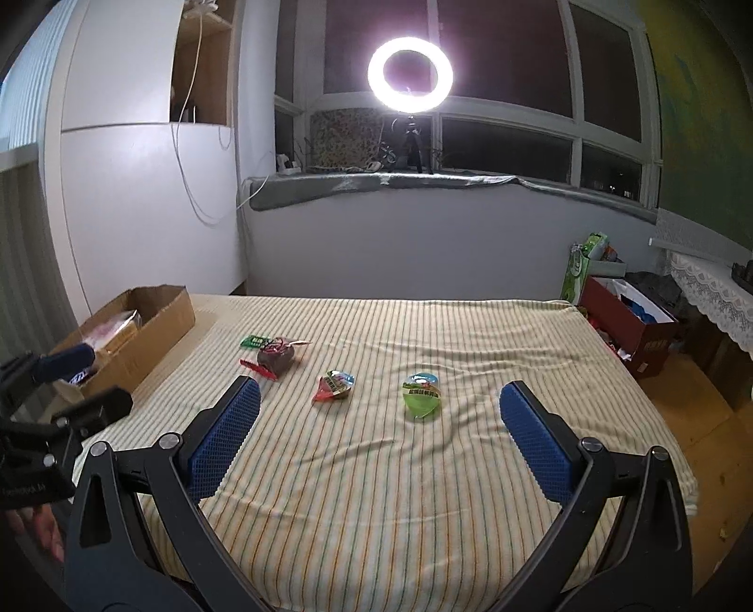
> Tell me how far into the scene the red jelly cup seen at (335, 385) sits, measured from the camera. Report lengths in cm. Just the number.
27.9
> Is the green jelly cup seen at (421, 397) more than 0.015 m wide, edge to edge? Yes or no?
yes
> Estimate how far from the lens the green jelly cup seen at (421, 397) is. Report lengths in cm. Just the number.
26.5
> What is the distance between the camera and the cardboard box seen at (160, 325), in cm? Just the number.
31.4
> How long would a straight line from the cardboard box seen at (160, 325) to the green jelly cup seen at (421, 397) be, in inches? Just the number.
13.7
